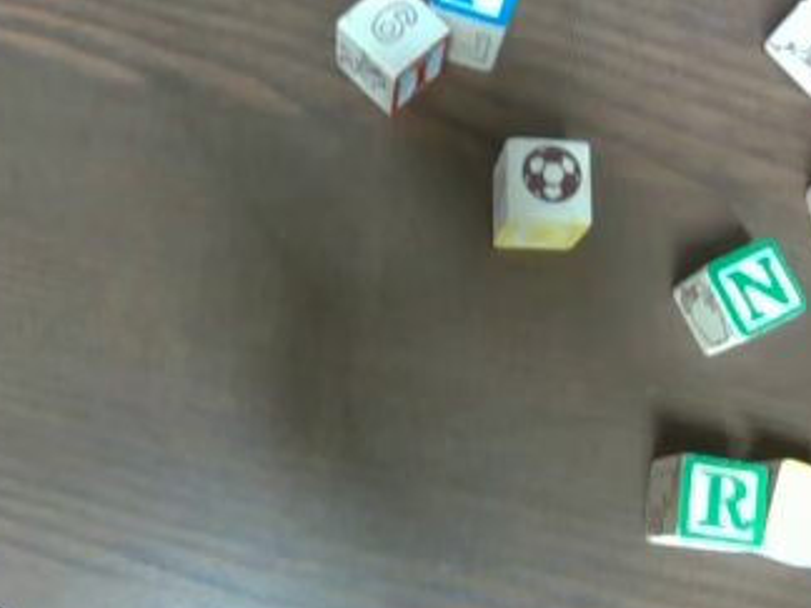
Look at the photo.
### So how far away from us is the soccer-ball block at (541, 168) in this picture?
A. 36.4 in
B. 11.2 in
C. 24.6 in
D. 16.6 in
B

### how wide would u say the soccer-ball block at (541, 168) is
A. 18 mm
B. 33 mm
B

